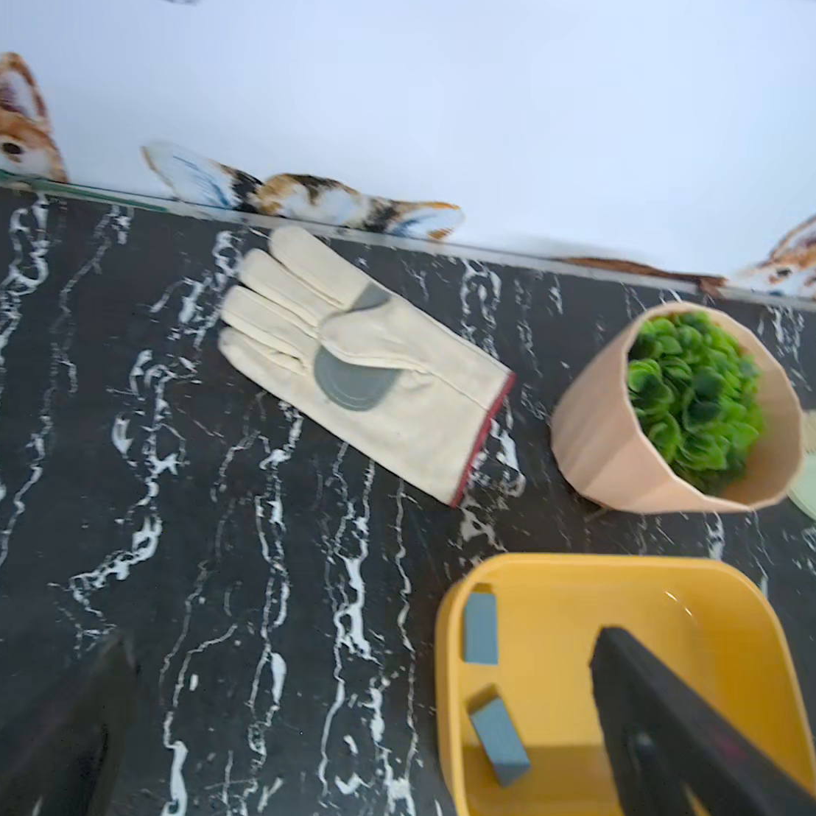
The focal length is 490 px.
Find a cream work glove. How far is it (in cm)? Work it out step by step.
Position in the image: (328, 339)
Edge pixels: (241, 279), (481, 442)
Span in the image = √((481 - 241)² + (442 - 279)²) = 290 px
Real span ≈ 23.8 cm
Depth = focal length × real span / span in the image = 490 × 23.8 / 290 = 40.2 cm
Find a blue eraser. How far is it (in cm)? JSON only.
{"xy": [490, 720], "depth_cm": 33.4}
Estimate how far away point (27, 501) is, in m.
0.34
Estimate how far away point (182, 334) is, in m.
0.40
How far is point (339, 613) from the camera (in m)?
0.35
